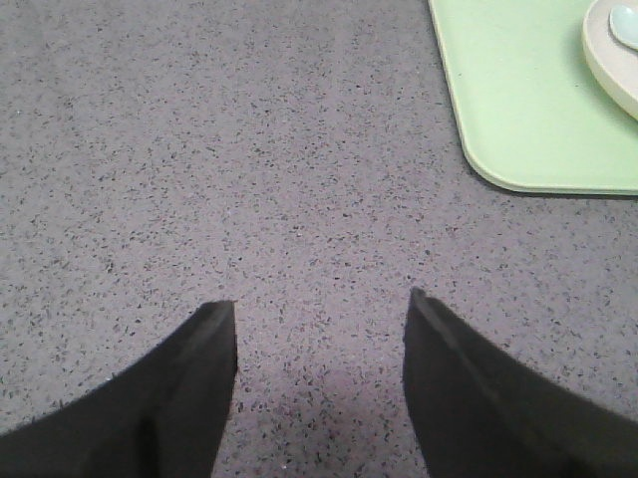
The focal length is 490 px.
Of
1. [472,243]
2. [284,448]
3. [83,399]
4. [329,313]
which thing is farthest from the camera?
[472,243]

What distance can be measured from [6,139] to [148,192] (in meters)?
0.101

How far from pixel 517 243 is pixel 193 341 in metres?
0.244

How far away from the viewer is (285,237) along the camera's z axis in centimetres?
28.3

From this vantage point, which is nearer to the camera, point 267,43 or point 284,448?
point 284,448

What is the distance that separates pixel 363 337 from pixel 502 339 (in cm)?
7.4

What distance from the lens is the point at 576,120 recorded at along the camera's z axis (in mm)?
355

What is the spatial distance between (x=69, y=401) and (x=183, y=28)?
28.3cm

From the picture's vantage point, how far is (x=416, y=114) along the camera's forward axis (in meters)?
0.350

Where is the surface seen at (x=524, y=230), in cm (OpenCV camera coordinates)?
(12.5, 0.8, 29.9)

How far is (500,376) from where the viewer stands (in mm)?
81

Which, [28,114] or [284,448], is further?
[28,114]

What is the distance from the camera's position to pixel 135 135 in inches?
12.57

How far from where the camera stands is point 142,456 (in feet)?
0.229

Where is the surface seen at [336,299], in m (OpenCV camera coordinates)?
(0.009, 0.045, 0.264)

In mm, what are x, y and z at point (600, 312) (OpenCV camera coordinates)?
(155, 53, 271)

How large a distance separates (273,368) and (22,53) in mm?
297

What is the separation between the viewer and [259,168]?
311mm

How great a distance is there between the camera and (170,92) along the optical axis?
0.344m

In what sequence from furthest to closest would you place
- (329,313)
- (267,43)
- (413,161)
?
(267,43), (413,161), (329,313)

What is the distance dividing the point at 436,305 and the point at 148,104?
284 mm

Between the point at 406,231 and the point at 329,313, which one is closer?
the point at 329,313

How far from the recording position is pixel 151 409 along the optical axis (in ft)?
0.236
